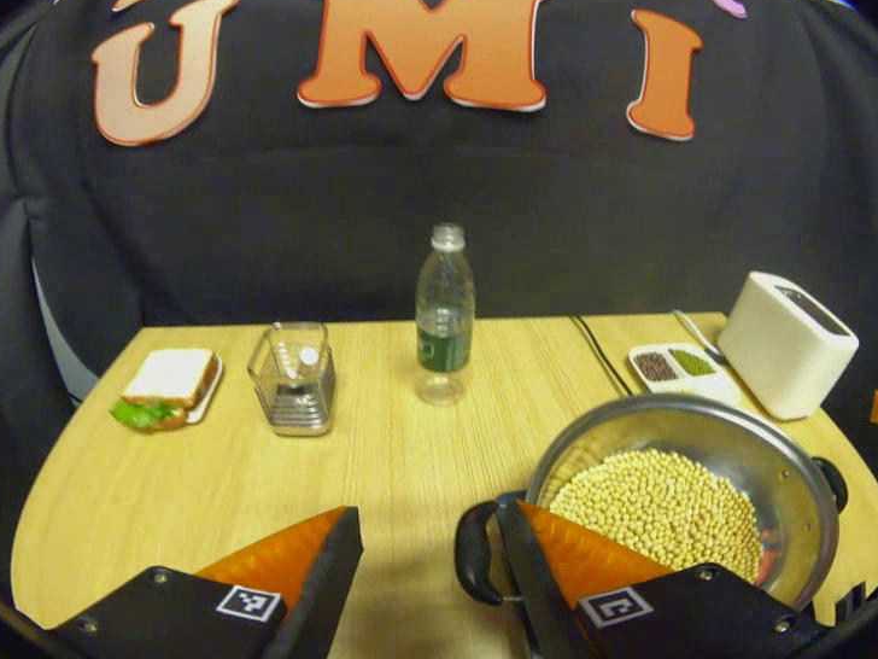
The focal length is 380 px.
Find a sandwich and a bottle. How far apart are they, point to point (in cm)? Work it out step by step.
Sandwich: pixel (174, 379), depth ≈ 40.4 cm
Bottle: pixel (448, 289), depth ≈ 37.8 cm
Difference in the image plane ≈ 36.6 cm
Depth difference = 40.4 - 37.8 = 2.6 cm
Distance = √(difference in the image plane² + depth difference²) = √(36.6² + 2.6²) = 36.7 cm
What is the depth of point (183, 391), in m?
0.390
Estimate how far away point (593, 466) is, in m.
0.299
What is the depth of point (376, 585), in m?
0.250
